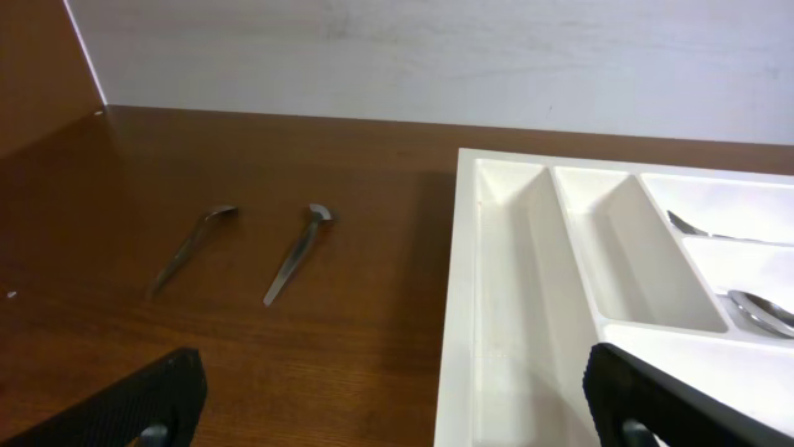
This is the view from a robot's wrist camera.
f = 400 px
[request] Question for the scene: gripper goes 500 millimeters ahead in its facing direction — is the silver utensil at pixel (225, 210) still beyond it?
[reply] Nope
[request] Is the silver utensil at pixel (225, 210) leftwards compared to the claw?
[reply] Yep
